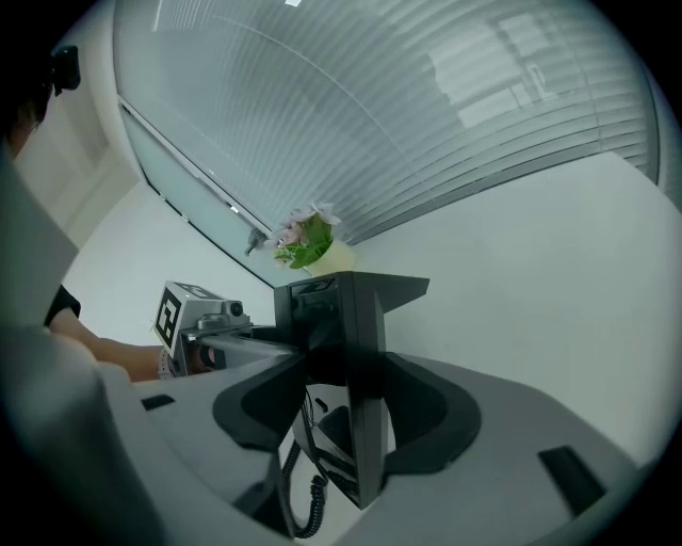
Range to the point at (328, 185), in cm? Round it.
38
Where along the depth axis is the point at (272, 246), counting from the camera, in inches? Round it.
15
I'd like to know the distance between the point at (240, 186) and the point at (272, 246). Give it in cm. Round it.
33
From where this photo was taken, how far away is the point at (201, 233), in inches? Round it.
45
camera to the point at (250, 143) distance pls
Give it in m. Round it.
0.34
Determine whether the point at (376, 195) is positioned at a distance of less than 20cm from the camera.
no
